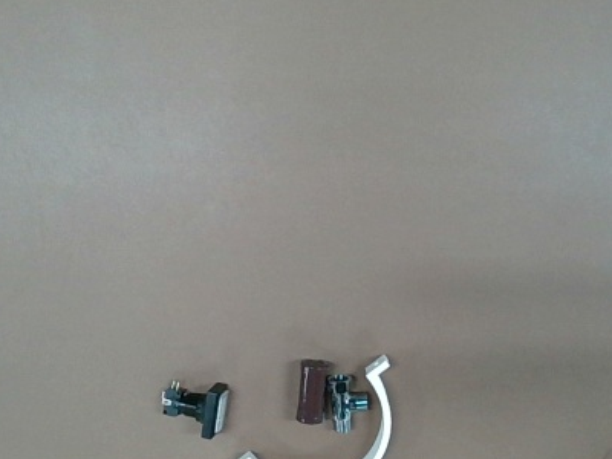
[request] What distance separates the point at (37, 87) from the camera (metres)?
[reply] 0.589 metres
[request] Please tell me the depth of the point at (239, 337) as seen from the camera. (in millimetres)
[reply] 603 millimetres
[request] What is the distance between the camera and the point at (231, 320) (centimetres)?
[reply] 60.2 centimetres
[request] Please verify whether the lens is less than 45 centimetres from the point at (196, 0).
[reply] No
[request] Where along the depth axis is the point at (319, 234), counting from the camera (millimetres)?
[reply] 599 millimetres
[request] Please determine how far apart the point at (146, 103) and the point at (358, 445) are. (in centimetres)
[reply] 40.9 centimetres
